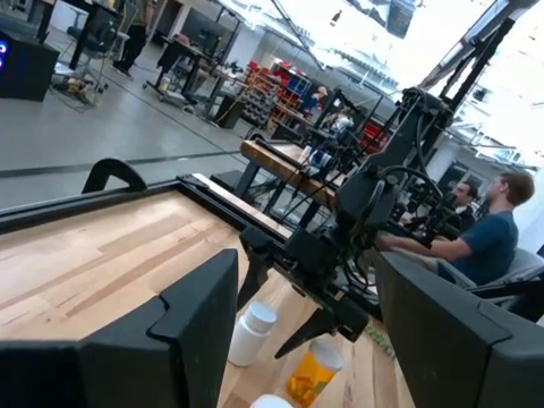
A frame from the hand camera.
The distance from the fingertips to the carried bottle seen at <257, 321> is 336mm.
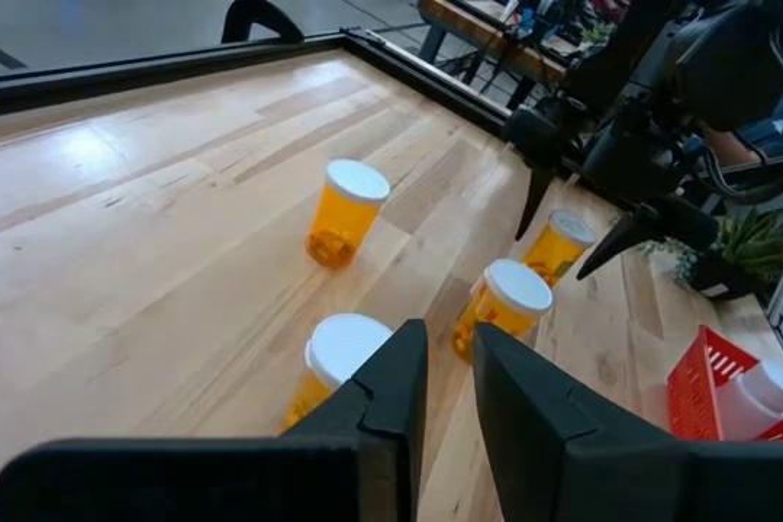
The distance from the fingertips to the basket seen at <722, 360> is 383mm.
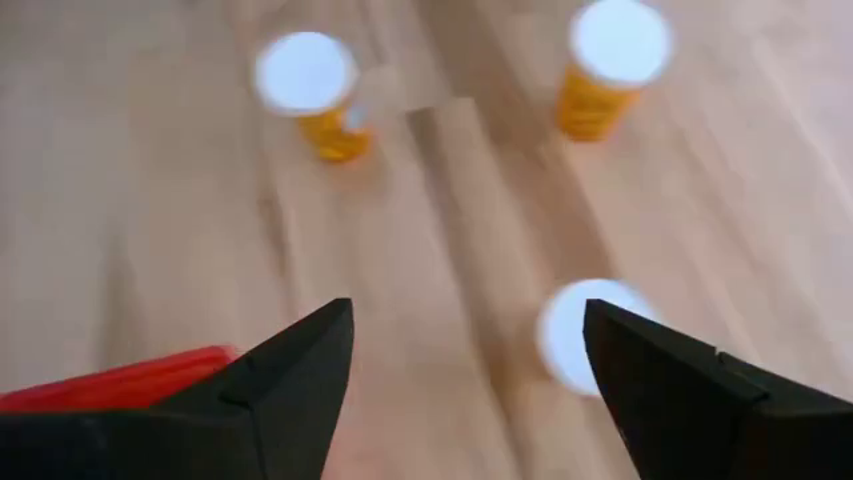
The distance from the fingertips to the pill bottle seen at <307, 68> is 163mm.
